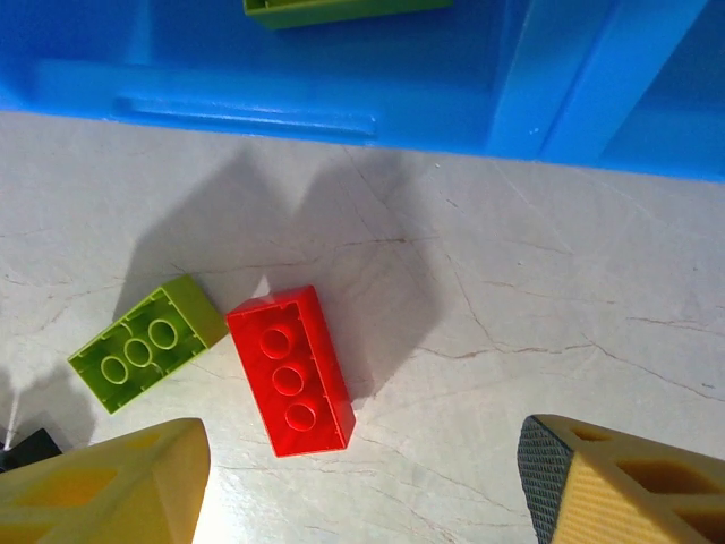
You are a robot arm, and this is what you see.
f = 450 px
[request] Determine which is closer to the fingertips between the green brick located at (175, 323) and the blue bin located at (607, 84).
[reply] the blue bin
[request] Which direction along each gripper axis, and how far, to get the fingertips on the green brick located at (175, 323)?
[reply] 0.075 m left / 0.024 m down / 0.083 m forward
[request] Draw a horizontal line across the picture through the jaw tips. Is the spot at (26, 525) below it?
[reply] yes
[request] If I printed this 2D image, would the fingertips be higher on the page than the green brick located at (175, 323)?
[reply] no
